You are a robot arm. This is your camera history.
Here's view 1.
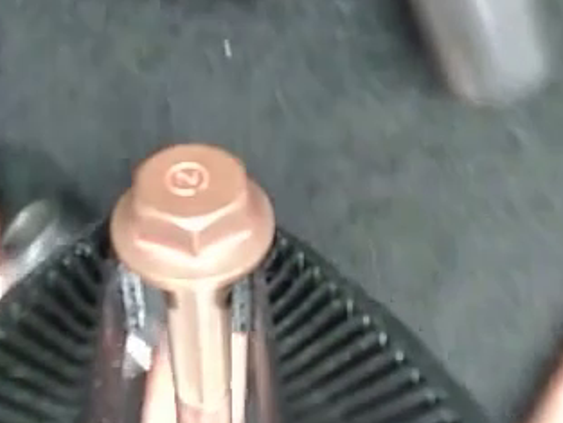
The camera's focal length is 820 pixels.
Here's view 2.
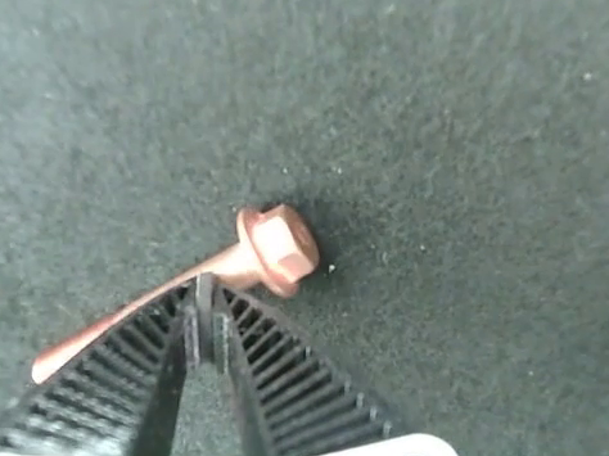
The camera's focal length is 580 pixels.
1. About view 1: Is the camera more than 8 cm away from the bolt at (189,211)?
yes
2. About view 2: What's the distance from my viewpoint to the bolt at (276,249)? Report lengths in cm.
12.8 cm
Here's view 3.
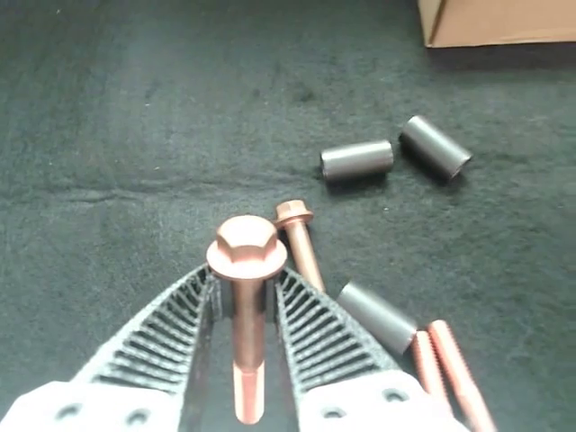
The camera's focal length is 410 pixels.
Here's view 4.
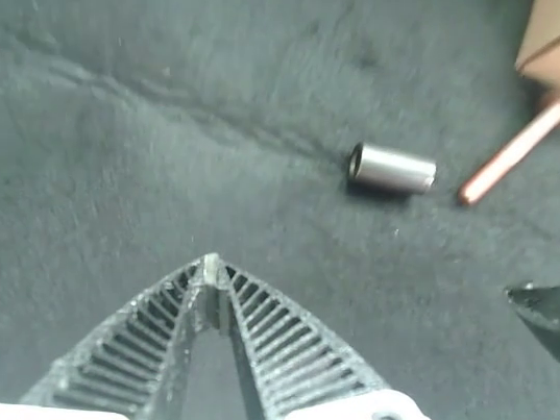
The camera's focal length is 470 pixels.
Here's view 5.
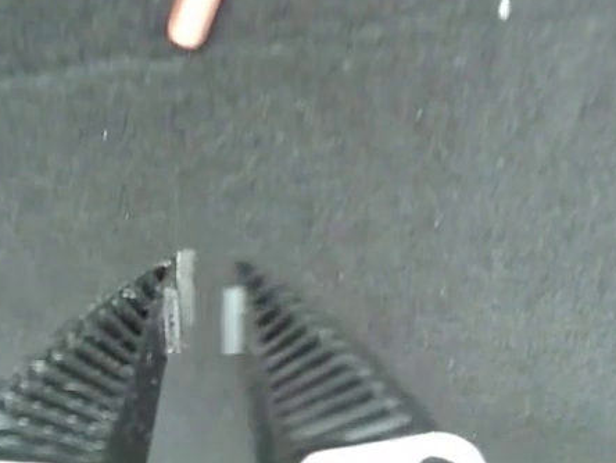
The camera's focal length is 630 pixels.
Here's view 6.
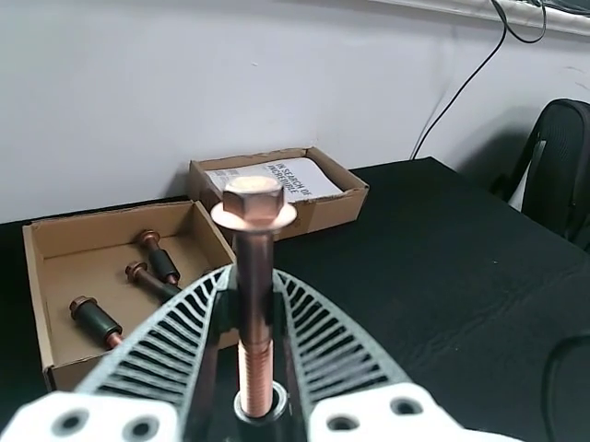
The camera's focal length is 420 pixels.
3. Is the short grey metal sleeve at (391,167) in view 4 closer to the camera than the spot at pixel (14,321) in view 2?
no
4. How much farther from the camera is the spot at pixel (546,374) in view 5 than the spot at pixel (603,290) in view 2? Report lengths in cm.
6.1 cm
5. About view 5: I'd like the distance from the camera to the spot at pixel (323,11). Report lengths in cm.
14.4 cm
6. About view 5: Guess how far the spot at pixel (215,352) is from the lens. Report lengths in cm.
20.6 cm
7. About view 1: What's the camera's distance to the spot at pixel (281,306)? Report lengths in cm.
11.2 cm
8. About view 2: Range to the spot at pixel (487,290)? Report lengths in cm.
15.3 cm
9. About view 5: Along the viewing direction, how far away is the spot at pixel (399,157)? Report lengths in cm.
16.6 cm
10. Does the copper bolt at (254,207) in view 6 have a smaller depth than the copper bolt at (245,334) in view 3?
yes
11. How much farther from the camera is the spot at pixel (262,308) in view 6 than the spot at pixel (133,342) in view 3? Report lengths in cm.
2.7 cm
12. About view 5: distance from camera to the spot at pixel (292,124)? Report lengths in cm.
15.9 cm
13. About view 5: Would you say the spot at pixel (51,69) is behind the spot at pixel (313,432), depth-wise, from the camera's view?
yes
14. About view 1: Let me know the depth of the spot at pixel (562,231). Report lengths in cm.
15.4 cm
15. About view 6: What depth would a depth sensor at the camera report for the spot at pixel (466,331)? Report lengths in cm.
45.4 cm
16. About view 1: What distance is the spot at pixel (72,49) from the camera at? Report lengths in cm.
13.8 cm
